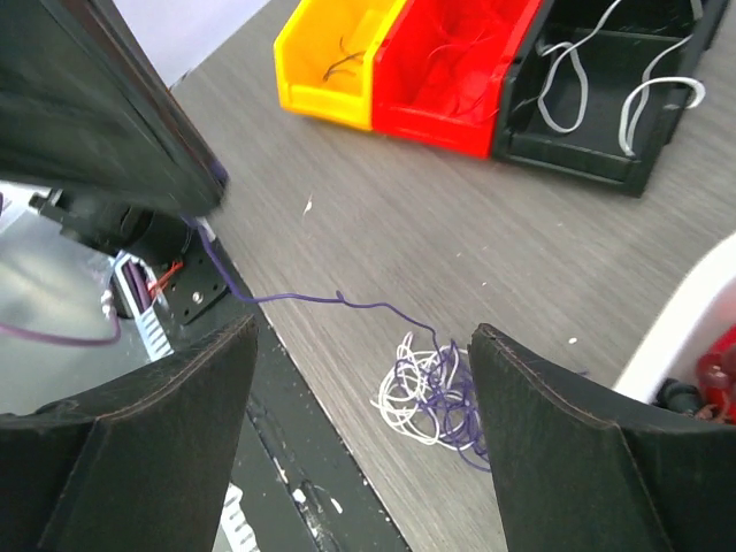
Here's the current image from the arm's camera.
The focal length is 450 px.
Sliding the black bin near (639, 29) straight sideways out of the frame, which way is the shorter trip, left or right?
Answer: right
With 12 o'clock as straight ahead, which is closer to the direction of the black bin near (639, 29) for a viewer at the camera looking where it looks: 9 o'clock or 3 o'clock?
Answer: 3 o'clock
